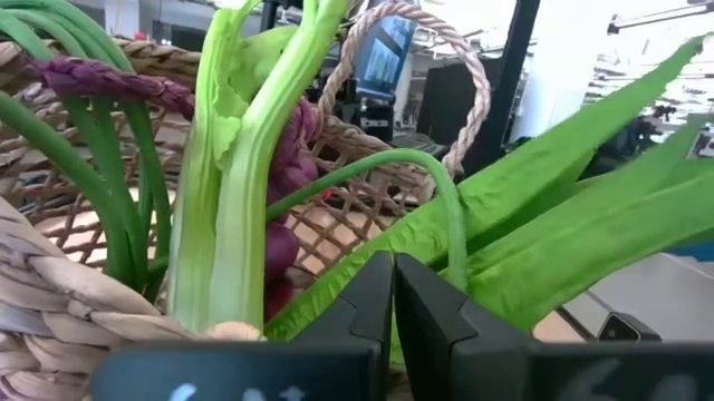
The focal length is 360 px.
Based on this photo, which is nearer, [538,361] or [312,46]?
[538,361]

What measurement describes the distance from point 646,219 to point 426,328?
0.098 metres

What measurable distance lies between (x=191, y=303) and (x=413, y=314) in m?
0.074

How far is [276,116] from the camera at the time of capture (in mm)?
133

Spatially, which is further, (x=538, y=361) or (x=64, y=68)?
(x=64, y=68)

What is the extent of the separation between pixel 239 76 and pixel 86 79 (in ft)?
0.176

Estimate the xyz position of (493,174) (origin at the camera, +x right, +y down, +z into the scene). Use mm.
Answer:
(54, -12, 146)

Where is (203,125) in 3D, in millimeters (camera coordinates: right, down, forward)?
(-56, -28, 129)

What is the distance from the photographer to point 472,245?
0.142m

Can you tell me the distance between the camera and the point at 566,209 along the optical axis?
0.132 m

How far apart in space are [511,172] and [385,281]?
87 millimetres

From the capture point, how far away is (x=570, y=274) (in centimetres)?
12.2

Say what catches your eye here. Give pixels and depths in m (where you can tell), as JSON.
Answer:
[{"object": "thin loop handle", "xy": [481, 104]}, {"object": "pale green leek stalk", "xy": [229, 179], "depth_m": 0.122}, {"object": "long green leaves", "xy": [326, 292]}]

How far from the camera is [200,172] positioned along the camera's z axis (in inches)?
4.88

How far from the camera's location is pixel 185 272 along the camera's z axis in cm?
11.7

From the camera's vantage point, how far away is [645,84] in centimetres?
13.5

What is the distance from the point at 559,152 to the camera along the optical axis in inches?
5.45
